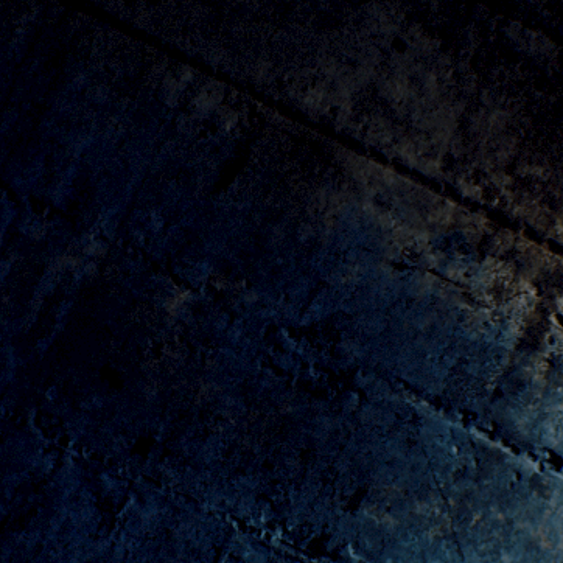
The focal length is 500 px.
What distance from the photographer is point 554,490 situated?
0.91 m

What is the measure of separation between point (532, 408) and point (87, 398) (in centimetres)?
78

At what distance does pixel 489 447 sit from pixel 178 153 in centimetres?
75

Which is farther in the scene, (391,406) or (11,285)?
(391,406)

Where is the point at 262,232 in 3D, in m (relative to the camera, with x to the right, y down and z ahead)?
(-0.04, -0.08, 0.87)

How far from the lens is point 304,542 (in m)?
0.84

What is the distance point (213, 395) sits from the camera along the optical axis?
834mm

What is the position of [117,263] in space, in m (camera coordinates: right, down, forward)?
(-0.28, -0.03, 0.83)

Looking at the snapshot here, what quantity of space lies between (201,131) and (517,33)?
57 cm

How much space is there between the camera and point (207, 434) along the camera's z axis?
827 mm

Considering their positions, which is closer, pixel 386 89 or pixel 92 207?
pixel 92 207

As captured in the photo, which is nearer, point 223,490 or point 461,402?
point 223,490

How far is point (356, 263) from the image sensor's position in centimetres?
89

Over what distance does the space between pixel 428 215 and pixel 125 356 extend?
1.90ft

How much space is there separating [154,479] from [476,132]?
0.82 meters

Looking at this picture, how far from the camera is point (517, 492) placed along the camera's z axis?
2.94 feet

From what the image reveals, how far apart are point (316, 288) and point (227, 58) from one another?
1.37 feet

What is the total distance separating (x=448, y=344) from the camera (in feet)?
2.96

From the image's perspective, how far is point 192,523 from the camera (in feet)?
2.66

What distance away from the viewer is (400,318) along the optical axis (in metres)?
0.89

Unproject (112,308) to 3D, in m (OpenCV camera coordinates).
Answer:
(-0.29, 0.05, 0.82)
